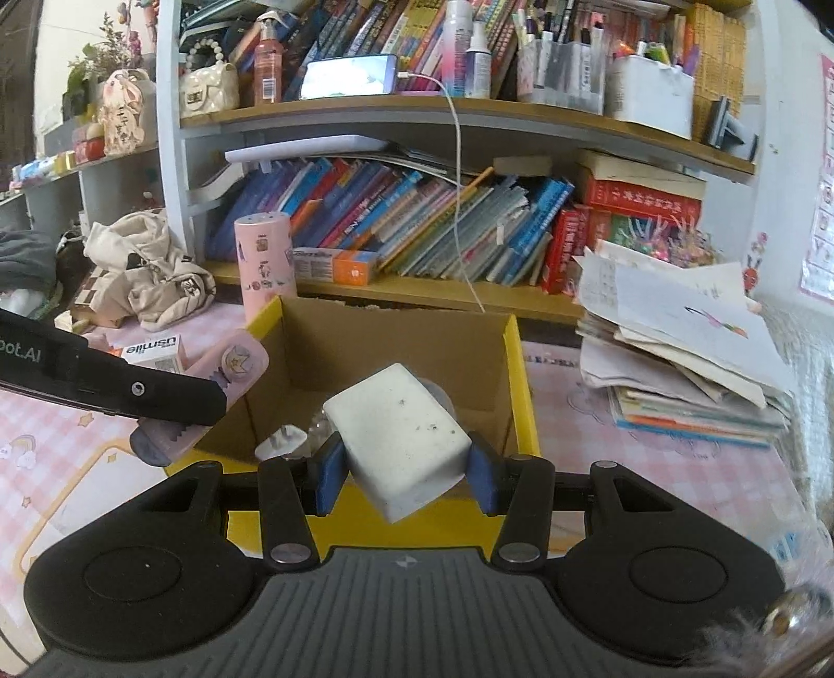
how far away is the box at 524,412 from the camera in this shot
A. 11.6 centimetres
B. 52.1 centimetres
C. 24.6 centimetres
C
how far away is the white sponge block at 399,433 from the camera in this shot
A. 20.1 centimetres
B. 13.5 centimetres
B
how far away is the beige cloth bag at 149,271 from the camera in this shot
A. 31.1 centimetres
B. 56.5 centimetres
B
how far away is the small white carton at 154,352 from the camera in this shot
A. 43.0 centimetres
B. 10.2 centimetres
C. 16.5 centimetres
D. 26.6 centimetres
A
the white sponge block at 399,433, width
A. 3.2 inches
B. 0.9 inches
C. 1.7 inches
C
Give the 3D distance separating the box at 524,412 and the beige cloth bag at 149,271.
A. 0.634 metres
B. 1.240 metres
A
